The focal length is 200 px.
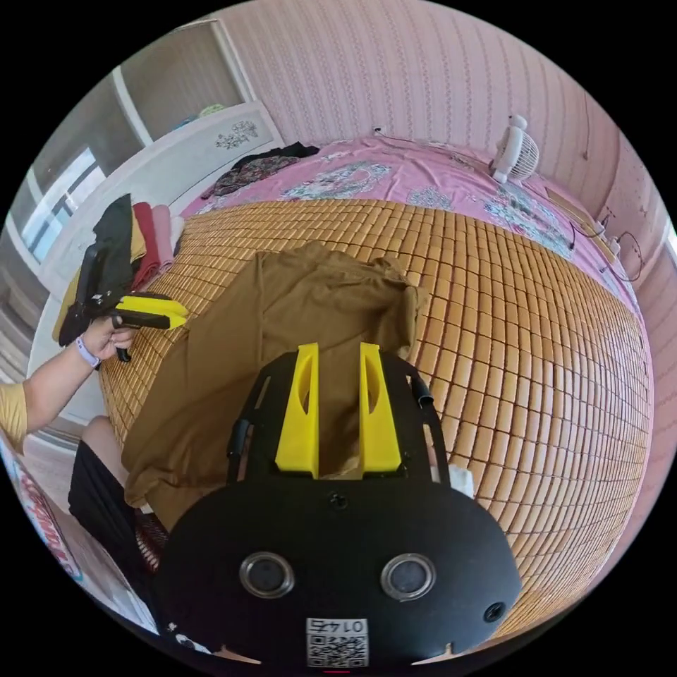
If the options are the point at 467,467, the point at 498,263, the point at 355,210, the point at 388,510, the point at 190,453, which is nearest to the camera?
the point at 388,510

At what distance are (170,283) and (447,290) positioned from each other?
0.63m

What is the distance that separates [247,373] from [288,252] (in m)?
0.23

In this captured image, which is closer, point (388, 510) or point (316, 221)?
point (388, 510)

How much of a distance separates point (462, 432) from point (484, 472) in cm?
5.3

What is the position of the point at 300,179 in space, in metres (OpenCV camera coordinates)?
(-0.138, -0.578, 0.538)

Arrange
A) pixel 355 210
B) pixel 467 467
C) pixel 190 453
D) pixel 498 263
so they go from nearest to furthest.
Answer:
1. pixel 467 467
2. pixel 190 453
3. pixel 498 263
4. pixel 355 210

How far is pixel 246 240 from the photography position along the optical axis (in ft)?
1.29

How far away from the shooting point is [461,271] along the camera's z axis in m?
0.26

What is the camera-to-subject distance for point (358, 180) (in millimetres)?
452

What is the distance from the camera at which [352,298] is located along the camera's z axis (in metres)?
0.26

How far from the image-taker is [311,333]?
255 millimetres

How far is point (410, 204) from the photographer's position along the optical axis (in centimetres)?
35.6

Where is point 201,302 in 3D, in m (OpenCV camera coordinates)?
(-0.275, -0.084, 0.329)

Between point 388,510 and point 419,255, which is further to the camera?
point 419,255

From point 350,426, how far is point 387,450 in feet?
0.46

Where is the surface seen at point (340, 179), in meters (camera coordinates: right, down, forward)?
(0.002, -0.508, 0.480)

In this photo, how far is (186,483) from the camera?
0.586ft

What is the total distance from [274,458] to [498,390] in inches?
9.32

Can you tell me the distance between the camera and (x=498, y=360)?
193 mm

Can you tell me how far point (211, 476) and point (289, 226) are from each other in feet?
1.56

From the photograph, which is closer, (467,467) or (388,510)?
(388,510)

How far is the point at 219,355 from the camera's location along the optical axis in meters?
0.26
